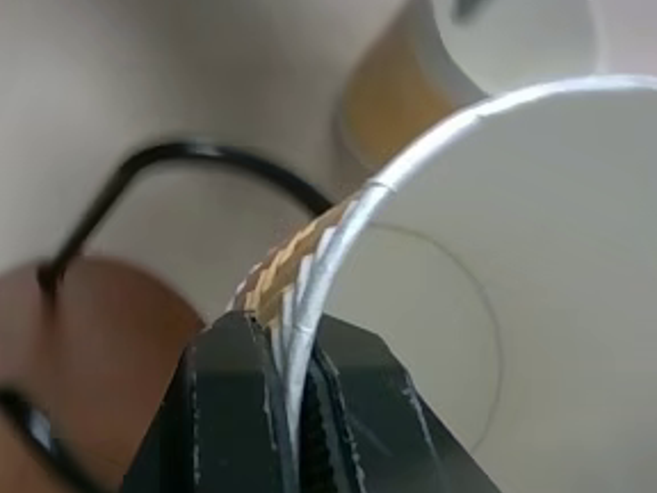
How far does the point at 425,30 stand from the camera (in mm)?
315

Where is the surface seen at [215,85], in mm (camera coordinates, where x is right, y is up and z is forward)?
(-44, 62, 349)

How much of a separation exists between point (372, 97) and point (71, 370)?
15.6 cm

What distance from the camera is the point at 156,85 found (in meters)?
0.337

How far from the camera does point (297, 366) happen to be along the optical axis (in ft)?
0.253

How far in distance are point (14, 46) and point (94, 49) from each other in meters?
0.030

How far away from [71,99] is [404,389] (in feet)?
0.888

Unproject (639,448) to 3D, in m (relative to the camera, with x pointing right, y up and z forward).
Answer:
(0.042, -0.028, 0.131)

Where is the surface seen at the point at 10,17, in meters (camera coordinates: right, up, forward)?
(-0.116, 0.084, 0.317)

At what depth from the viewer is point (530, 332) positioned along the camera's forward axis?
0.146 metres

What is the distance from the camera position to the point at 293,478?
67 millimetres

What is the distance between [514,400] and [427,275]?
0.089 ft

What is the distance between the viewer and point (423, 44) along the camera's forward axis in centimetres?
31.7

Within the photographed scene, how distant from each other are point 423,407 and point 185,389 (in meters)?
0.019

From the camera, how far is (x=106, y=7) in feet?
1.107

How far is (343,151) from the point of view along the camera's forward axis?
14.54 inches

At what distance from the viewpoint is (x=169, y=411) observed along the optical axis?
0.238ft
